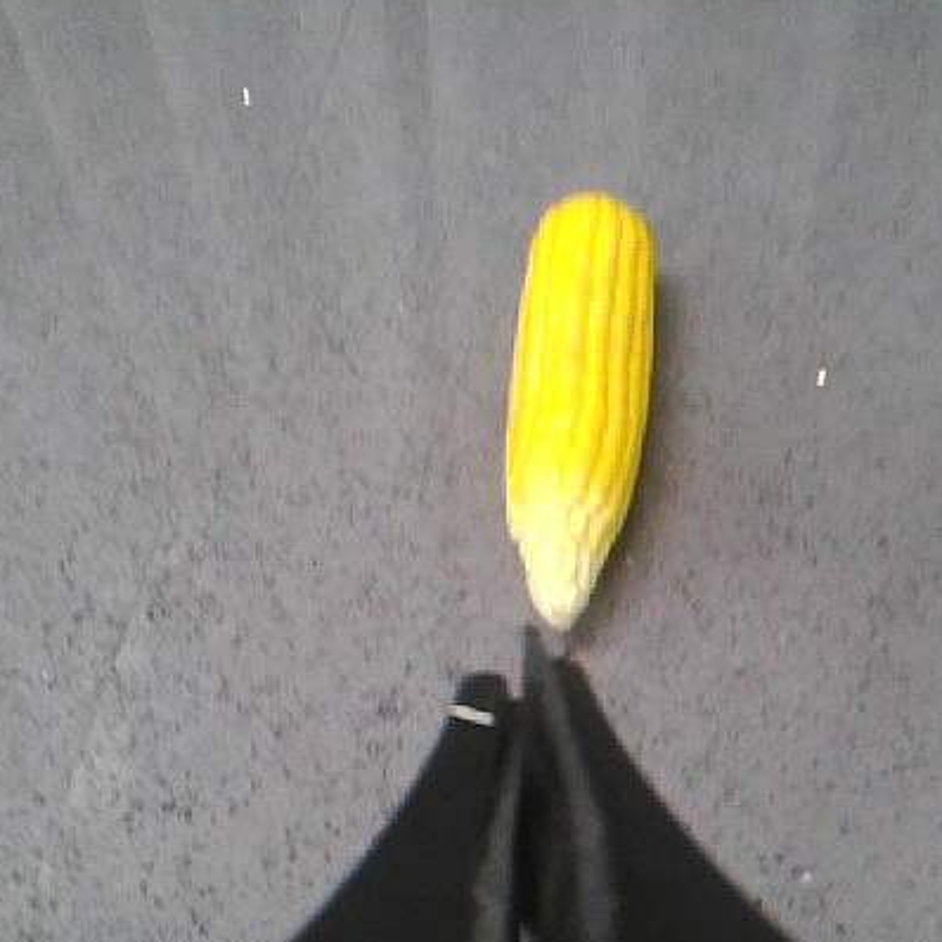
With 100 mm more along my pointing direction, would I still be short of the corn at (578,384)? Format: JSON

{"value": true}

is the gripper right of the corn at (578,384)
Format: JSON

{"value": false}

